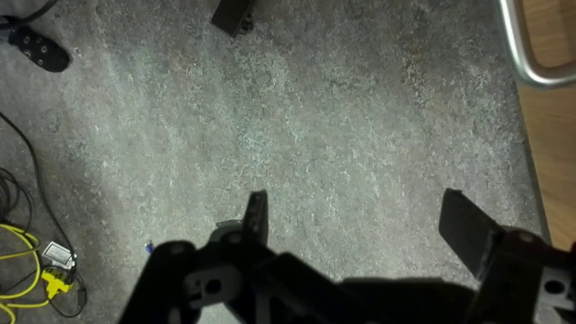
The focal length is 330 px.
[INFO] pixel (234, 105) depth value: 36.8 inches
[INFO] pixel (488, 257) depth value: 4.9 inches
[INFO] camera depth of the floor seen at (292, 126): 36.2 inches
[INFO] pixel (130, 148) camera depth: 40.5 inches
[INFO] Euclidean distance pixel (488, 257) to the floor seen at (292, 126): 31.9 inches
